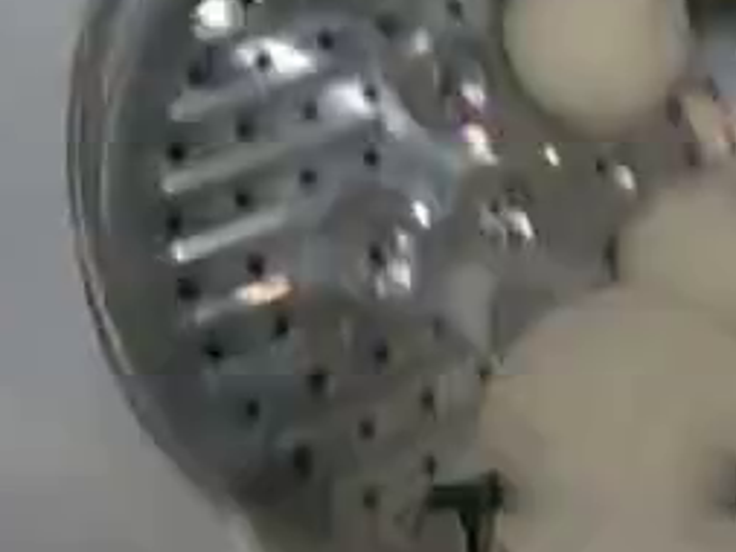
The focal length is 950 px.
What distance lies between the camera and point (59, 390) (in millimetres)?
472

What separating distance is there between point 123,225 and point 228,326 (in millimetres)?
48

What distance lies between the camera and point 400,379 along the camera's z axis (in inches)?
14.16

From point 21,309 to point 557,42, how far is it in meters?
0.28

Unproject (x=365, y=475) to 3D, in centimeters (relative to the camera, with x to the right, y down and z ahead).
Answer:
(0.1, 7.2, 35.4)

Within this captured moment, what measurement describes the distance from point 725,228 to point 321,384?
16.2 cm

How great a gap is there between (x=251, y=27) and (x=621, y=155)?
153 millimetres

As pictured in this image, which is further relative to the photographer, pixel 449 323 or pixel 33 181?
pixel 33 181

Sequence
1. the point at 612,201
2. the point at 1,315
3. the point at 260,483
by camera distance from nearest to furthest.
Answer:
the point at 260,483 < the point at 612,201 < the point at 1,315

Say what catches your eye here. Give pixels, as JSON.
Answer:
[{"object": "held bun", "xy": [626, 419]}]

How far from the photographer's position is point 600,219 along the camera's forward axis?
0.38 metres

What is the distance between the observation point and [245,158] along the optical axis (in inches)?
14.00

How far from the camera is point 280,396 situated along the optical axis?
35.0 cm

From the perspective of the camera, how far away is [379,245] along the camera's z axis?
1.190 ft

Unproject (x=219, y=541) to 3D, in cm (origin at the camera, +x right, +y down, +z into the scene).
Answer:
(-6.7, 12.6, 47.5)

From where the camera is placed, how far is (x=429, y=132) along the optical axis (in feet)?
1.22

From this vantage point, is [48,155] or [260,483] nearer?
[260,483]

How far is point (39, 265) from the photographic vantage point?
478mm
